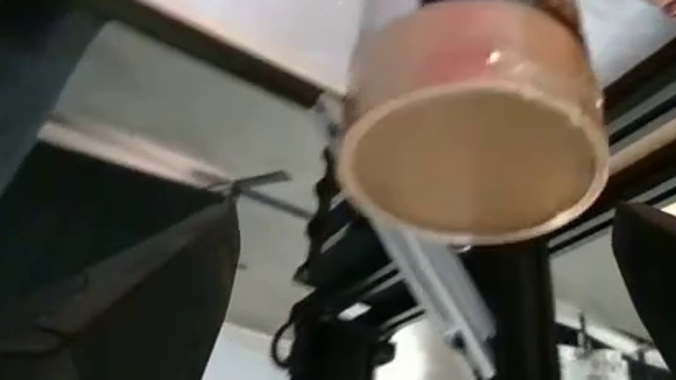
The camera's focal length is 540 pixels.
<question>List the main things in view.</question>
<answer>Dark gripper fingers, round tan-bottomed object, black equipment, metal bar, dark beams</answer>
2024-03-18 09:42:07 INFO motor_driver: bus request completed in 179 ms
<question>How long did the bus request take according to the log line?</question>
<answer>The bus request took 179 ms.</answer>
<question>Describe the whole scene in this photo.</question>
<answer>This is a blurry, tilted view between two dark gripper fingers. A round, tan-bottomed object with a shiny reddish-brown side sits near the top, with black equipment and a pale metal bar behind it. The background has light surfaces and dark beams or frames.</answer>
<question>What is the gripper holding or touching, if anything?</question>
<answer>Nothing that can be clearly seen.</answer>
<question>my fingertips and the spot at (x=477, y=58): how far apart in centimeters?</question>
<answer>Something like 3.4 centimeters.</answer>
